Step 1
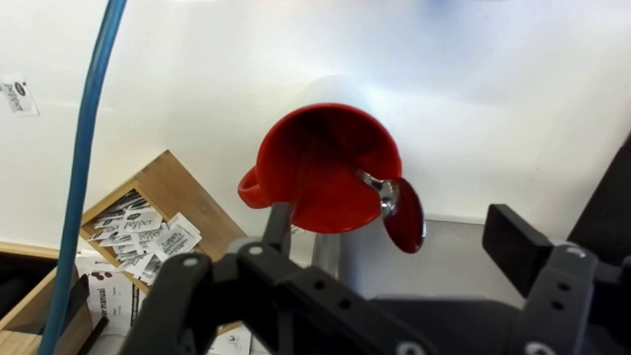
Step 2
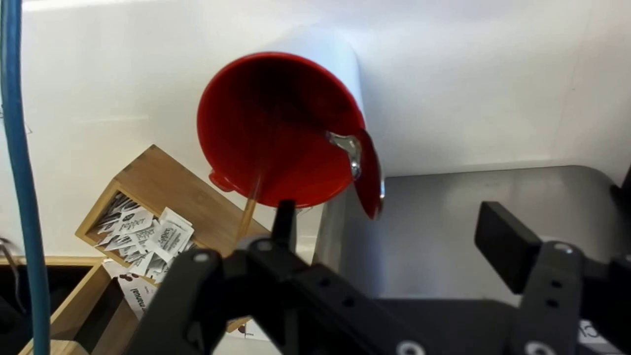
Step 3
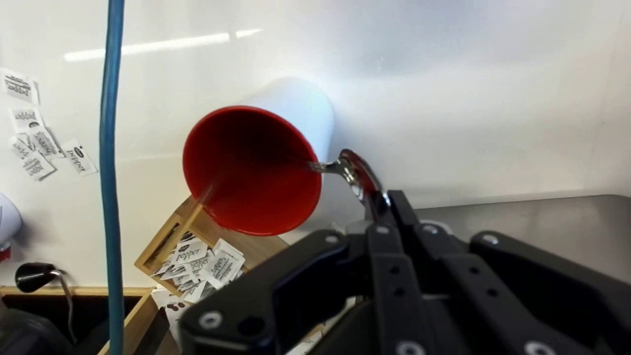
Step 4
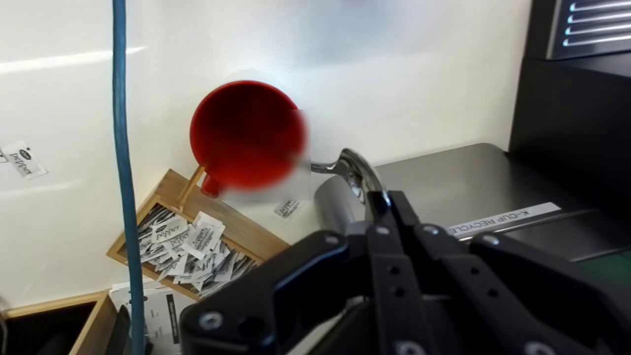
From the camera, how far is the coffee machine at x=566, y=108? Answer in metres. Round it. 0.35 m
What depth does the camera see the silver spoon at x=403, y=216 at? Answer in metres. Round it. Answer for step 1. 0.20 m
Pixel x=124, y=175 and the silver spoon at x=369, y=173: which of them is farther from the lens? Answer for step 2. pixel x=124, y=175
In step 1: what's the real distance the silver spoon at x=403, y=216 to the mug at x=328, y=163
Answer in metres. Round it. 0.10 m
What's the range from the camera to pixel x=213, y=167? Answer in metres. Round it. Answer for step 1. 0.36 m
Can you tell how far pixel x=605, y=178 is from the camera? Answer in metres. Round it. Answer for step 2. 0.28 m
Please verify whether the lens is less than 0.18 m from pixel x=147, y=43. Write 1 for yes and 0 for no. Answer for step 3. 0
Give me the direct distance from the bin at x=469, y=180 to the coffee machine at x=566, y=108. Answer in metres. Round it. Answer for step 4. 0.11 m
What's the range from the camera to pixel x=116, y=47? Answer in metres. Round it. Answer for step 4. 0.26 m
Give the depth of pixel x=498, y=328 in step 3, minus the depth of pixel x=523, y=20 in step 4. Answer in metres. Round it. -0.31 m
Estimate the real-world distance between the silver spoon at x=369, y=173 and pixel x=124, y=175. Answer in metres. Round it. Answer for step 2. 0.23 m
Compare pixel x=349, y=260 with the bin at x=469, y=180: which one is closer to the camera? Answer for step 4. pixel x=349, y=260
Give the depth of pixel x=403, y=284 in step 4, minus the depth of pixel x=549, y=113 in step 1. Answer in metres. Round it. -0.21 m
